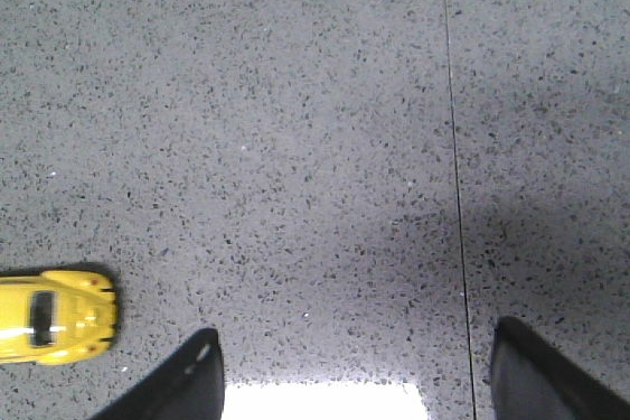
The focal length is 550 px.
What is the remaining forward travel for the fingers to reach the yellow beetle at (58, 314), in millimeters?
140 mm

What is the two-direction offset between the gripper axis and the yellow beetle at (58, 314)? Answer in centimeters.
14.9 cm to the left; 7.1 cm down

